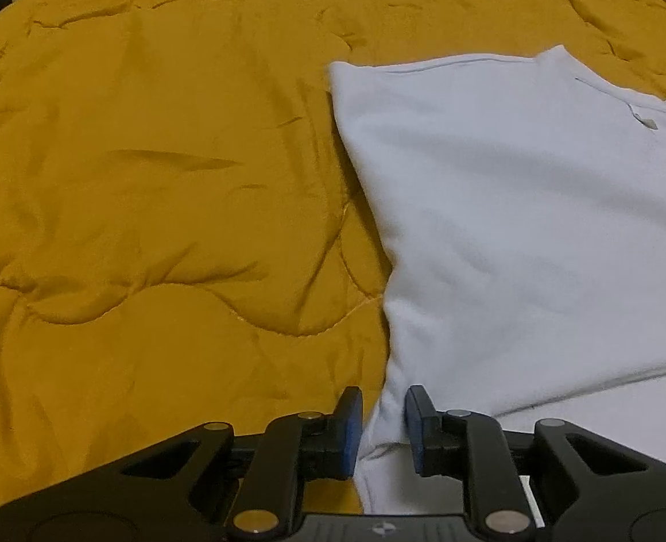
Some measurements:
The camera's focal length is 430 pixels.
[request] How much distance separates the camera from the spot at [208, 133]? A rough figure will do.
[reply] 0.23m
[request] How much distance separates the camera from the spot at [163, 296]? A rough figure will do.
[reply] 0.17m
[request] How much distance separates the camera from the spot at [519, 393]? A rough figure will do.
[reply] 0.15m
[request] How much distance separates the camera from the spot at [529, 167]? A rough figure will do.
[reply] 0.22m
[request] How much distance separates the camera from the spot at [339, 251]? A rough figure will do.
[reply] 0.20m
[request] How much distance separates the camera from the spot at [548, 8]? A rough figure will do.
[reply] 0.42m
